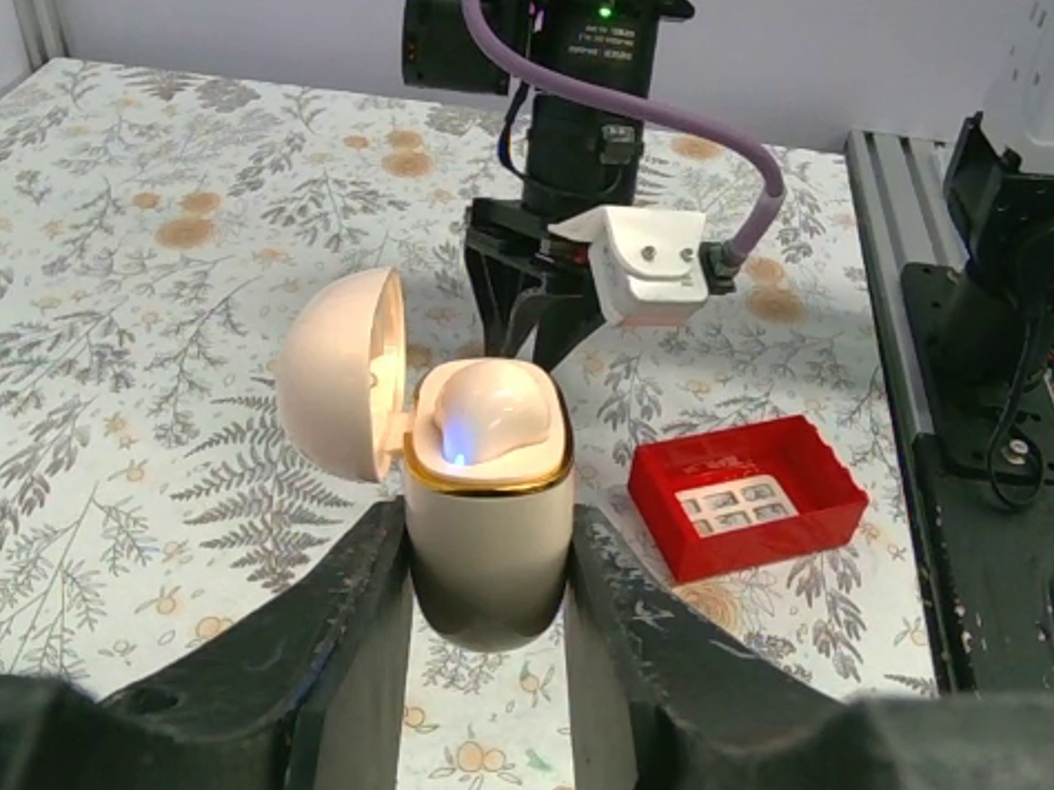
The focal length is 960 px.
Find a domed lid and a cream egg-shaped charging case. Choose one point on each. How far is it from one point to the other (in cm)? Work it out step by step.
Domed lid: at (340, 358), depth ≈ 11.5 cm
Cream egg-shaped charging case: at (478, 436), depth ≈ 11.9 cm
Offset in the image plane ≈ 1.9 cm
Depth offset = 11.9 − 11.5 = 0.4 cm
Distance = √(offset in the image plane² + depth offset²) = √(1.9² + 0.4²) = 1.9 cm
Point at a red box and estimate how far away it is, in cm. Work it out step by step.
Pixel: (779, 447)
Edges: (644, 518), (848, 471)
Span in the image = √((848 − 644)² + (518 − 471)²) = 209 px
Actual span ≈ 10.8 cm
Depth = focal length × actual span ÷ span in the image = 960 × 10.8 ÷ 209 = 49.6 cm
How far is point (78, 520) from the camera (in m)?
0.469
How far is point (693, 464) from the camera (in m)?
0.496
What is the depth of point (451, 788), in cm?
37.7
